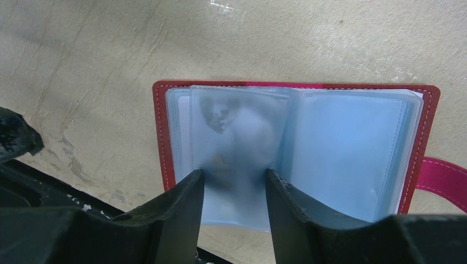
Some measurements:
In the photo, the red card holder located at (430, 91) is found to the right of the gripper.
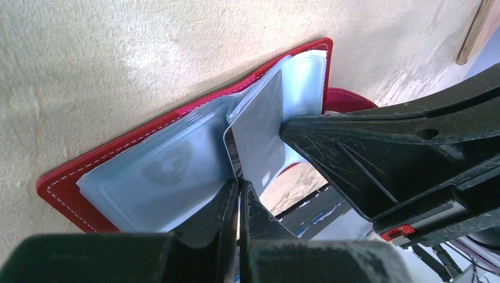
In the photo, the small red card holder located at (58, 190) is found to the left of the gripper.
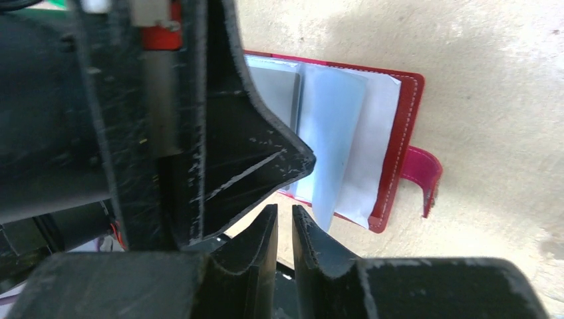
In the photo, the small red card holder located at (412, 164) is found to the right of the gripper.
